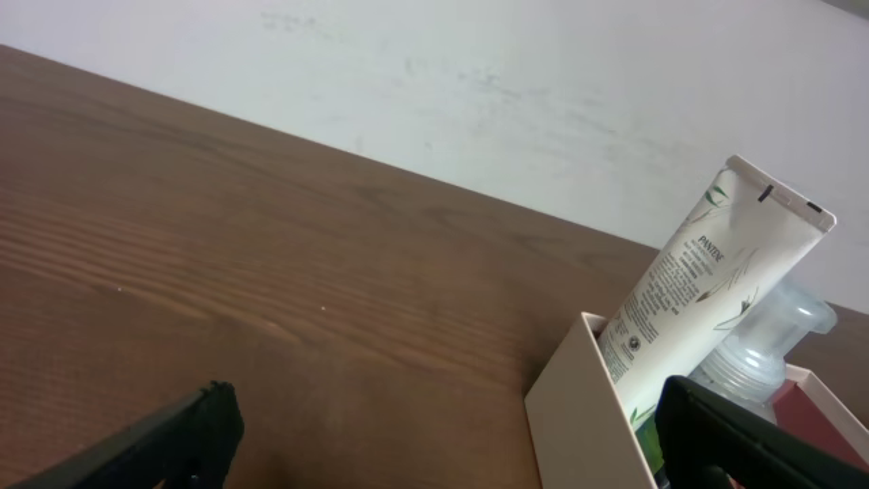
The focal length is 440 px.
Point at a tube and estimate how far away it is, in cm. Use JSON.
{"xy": [752, 228], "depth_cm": 20.4}
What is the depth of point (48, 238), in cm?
31.9
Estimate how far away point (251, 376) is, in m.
0.279
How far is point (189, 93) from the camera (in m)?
0.574
